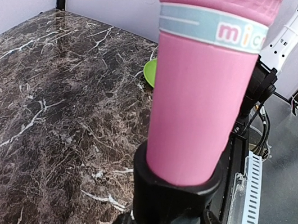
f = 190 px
What left-right shift would put the TCP in line with the black clip located at (175, 189) (inches)? Return JSON. Count left as positive. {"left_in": -0.1}
What's the distance from my viewpoint to the black clip located at (175, 189) (inches)? Return JSON. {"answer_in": 2.8}
Should the gripper go up or down in the onboard camera view so it's aimed squarely at the black clip located at (175, 189)? Return JSON. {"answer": "up"}
